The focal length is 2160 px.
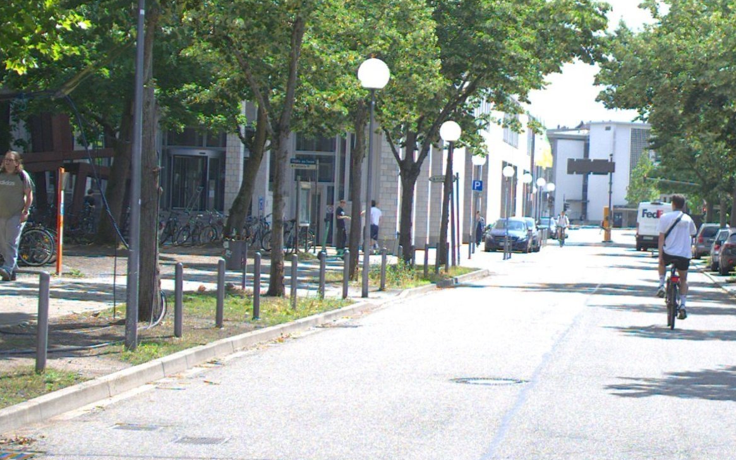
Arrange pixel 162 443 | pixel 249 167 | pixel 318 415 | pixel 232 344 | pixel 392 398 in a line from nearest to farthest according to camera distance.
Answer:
1. pixel 162 443
2. pixel 318 415
3. pixel 392 398
4. pixel 232 344
5. pixel 249 167

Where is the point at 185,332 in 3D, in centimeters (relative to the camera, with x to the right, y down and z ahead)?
(-199, 111, 2365)

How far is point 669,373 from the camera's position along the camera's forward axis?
22615mm

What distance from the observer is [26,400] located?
16.1 m

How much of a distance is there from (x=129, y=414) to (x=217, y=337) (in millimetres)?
6603

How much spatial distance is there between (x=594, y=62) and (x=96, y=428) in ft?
129

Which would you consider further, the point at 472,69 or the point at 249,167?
the point at 249,167

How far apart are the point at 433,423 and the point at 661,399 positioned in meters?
3.37

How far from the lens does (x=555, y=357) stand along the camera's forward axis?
2431cm

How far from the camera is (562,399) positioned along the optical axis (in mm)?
18801

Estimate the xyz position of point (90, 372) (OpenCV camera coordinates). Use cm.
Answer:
(-236, 120, 1844)

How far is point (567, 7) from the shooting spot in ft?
162

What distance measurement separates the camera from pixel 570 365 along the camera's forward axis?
23064 millimetres

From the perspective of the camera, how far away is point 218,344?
73.0 ft

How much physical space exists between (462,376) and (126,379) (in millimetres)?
4161

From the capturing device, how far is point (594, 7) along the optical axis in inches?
1986

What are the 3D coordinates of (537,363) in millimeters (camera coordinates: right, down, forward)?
(1838, 1442, 23423)

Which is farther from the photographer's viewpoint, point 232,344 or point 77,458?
point 232,344

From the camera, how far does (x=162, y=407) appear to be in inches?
674

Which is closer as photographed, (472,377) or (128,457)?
(128,457)

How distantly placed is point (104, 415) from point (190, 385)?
265 cm

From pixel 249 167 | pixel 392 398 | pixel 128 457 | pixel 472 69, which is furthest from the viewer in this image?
pixel 249 167

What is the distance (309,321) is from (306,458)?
14064 millimetres
